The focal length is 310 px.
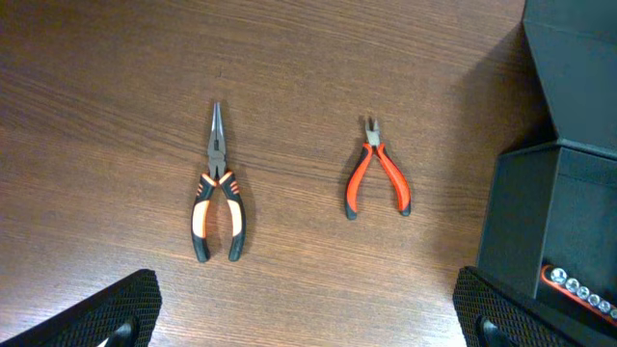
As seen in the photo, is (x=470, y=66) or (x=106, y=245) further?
(x=470, y=66)

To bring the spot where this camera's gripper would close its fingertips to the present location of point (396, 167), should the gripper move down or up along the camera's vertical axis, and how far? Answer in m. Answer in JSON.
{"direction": "up", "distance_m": 0.041}

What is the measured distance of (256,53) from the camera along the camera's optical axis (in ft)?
1.15

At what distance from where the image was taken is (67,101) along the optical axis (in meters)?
0.34

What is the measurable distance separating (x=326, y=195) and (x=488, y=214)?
180 mm

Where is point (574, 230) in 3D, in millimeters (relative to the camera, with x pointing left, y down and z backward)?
(-296, 63, -345)

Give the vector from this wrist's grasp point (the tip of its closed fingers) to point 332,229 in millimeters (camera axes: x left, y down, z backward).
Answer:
(-26, 26, -241)

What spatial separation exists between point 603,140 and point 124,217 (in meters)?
0.46

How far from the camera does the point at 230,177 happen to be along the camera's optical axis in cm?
32.1

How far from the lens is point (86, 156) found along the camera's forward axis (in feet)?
1.09

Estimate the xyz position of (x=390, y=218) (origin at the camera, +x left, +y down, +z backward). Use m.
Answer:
(-0.089, 0.048, -0.340)

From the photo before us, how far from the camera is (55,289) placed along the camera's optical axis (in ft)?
1.05

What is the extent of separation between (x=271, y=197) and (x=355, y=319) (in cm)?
15.7

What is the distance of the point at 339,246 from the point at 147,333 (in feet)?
0.86

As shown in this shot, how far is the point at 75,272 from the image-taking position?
32.1 cm

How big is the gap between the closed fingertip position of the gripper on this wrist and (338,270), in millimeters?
249

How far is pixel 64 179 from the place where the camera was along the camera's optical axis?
0.33 metres

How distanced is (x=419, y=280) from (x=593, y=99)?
0.25 meters

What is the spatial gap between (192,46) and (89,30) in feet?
0.38

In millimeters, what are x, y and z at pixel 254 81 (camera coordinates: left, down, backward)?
(60, -103, -347)

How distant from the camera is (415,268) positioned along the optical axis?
33.7 centimetres

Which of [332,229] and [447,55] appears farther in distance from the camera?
[447,55]

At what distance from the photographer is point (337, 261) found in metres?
0.33

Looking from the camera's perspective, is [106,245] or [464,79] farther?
[464,79]

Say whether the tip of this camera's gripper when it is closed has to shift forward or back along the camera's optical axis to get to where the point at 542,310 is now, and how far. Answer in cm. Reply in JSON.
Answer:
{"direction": "back", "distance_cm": 2.9}
